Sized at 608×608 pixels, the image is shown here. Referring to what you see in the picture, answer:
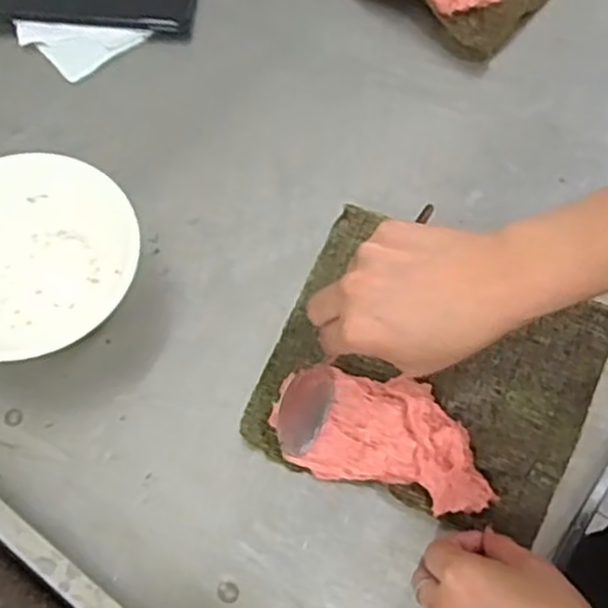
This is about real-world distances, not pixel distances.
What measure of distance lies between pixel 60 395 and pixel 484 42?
409 mm

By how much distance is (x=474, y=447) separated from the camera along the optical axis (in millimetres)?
450

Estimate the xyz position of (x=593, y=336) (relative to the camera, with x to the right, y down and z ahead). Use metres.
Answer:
(0.191, 0.022, 0.483)

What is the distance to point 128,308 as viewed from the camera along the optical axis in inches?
20.19

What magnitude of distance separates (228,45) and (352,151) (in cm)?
14.0

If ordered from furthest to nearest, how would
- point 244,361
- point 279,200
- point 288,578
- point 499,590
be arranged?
1. point 279,200
2. point 244,361
3. point 288,578
4. point 499,590

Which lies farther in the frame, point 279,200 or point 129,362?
point 279,200

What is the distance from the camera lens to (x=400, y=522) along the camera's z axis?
43.3 centimetres

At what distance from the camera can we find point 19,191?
521mm

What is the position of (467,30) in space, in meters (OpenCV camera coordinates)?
(0.128, -0.211, 0.596)

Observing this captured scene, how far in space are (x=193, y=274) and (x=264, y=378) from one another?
0.094 metres

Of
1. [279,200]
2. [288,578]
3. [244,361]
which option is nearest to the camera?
[288,578]

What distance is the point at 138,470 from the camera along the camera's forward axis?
1.503 ft

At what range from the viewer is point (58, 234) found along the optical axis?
1.715 feet

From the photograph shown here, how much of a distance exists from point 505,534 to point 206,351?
0.221 m

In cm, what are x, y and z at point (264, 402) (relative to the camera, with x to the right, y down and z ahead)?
(-2.5, 6.3, 47.3)

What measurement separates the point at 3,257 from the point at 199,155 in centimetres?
15.5

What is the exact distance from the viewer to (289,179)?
1.823 ft

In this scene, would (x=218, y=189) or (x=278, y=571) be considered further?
(x=218, y=189)

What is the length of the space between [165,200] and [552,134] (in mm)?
291

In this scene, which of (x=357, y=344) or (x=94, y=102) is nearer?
(x=357, y=344)

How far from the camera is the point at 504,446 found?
17.60 inches

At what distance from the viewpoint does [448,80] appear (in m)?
0.588
